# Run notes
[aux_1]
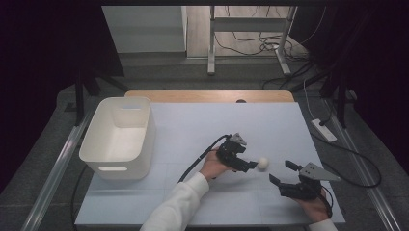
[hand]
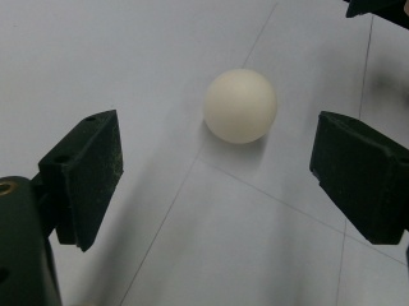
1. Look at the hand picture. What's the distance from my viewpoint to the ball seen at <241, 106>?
About 13.5 centimeters
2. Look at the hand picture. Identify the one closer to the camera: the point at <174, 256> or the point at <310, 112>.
The point at <174, 256>
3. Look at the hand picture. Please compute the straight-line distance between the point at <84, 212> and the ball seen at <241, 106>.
About 8.6 centimeters
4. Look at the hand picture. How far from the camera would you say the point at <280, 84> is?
About 20.3 centimeters
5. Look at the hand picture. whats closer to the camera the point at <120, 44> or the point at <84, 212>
The point at <84, 212>
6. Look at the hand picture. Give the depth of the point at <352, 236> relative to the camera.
About 15.4 centimeters
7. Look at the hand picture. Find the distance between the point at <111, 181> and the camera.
About 9.9 centimeters
